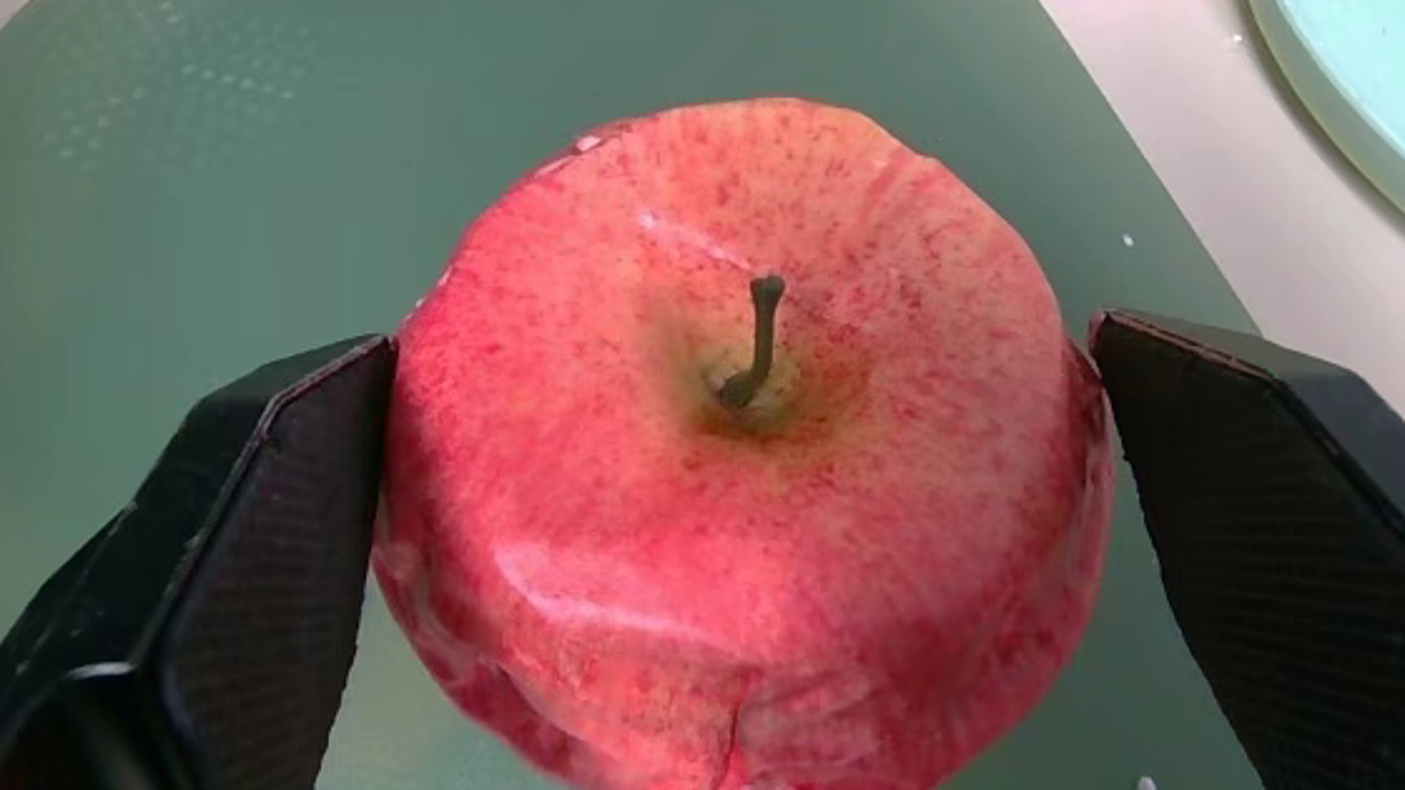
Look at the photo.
Between the mint green plate located at <234, 141> and the pink-red apple, the nearer to the camera turns out to be the pink-red apple.
From the image, the width of the pink-red apple is estimated at 65 mm.
The Euclidean distance from the pink-red apple located at <746, 575> to the mint green plate located at <234, 141> measures 140 mm.
